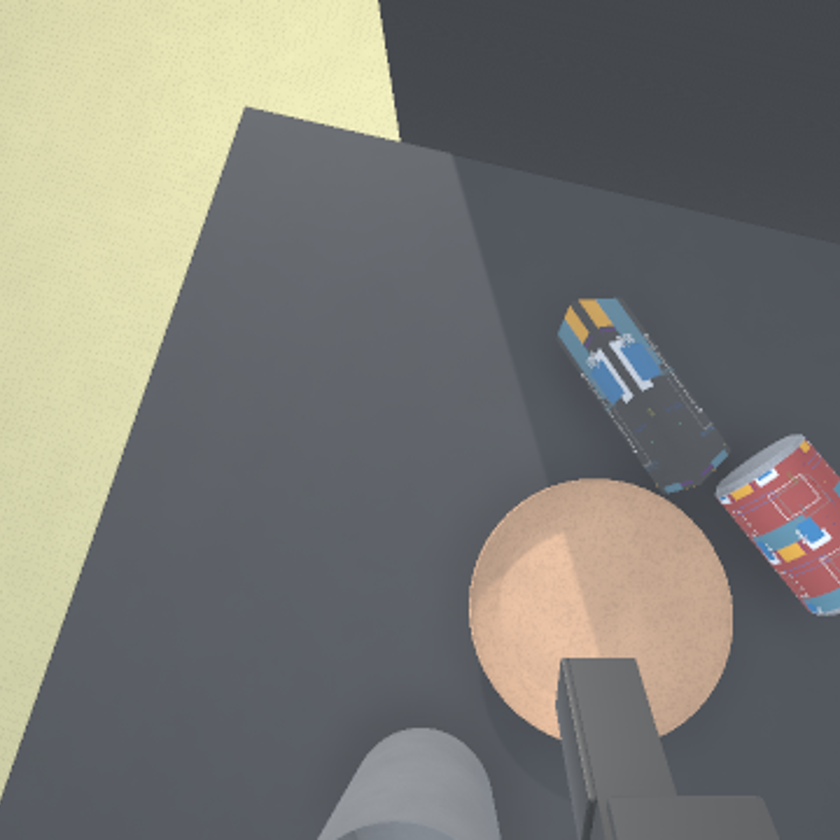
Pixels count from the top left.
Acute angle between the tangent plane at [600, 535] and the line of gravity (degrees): 90°
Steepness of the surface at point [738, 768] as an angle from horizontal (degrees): 0°
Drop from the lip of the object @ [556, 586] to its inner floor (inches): 0.7in
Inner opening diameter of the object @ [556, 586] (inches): 7.4in
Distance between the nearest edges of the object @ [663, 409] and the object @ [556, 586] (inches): 0.3in
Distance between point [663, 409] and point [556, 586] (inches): 6.2in
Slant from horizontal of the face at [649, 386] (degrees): 54°
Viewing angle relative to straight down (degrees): 11°
